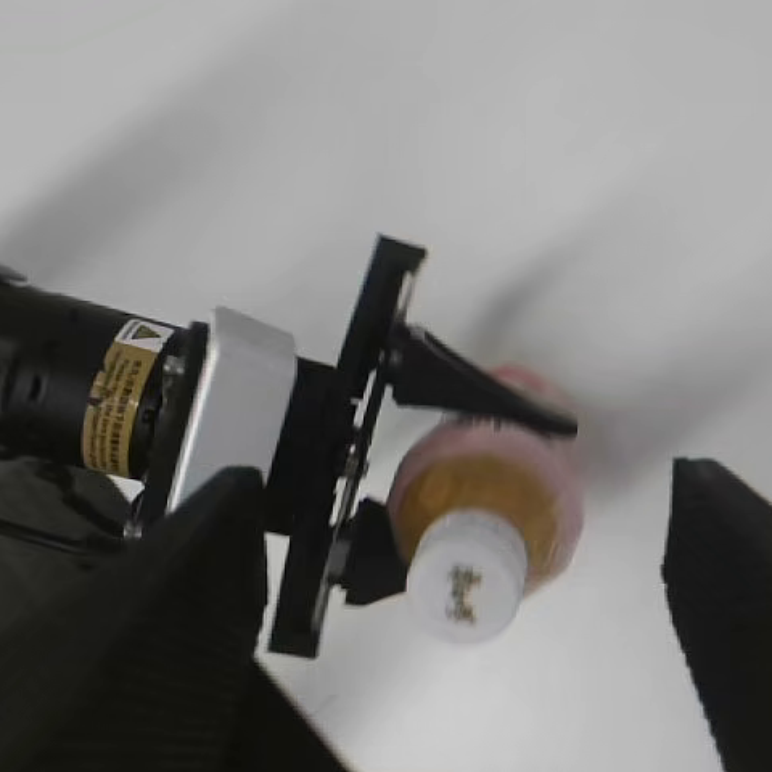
The sideways direction that takes the gripper away from the bottle is left.
The translation of the cap at (x=467, y=578) that puts it where the bottle at (x=497, y=483) is, in camera coordinates, is 0 inches to the right, 1 inch up and 2 inches forward.
